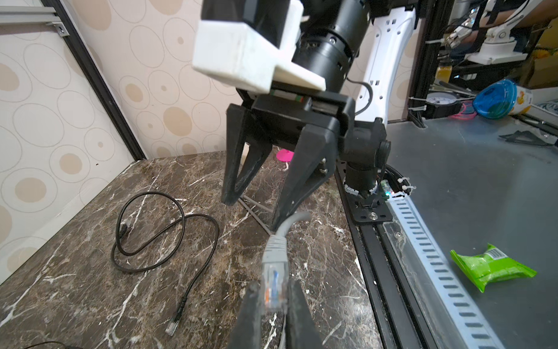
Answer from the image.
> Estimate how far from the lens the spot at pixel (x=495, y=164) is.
46.6 cm
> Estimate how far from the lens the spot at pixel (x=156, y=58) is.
62.4 cm
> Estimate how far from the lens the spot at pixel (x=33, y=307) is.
34.6 cm
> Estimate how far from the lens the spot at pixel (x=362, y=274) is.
32.1 cm
